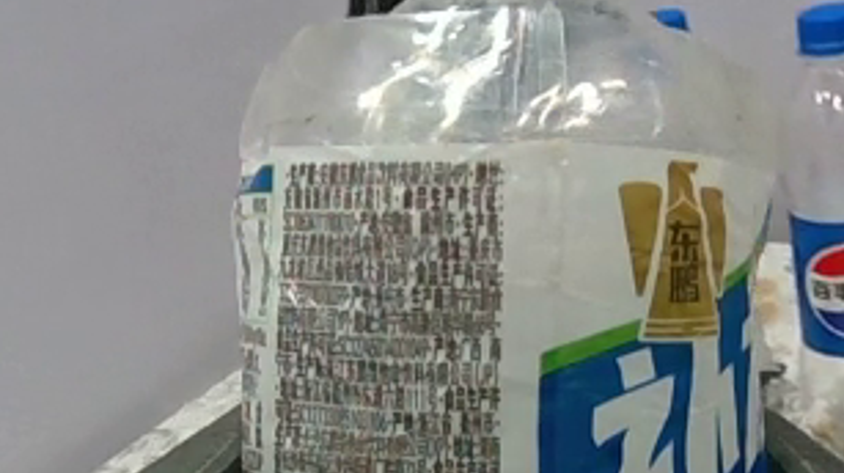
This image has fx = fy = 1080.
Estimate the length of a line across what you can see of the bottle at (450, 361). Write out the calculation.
Actual size ~ 5.4 cm
Opposite edges: (246, 361), (760, 361)
Size in the image = 760 - 246 = 514 px
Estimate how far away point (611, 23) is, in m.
0.114
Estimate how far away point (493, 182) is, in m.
0.102
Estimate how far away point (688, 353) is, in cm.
10.8
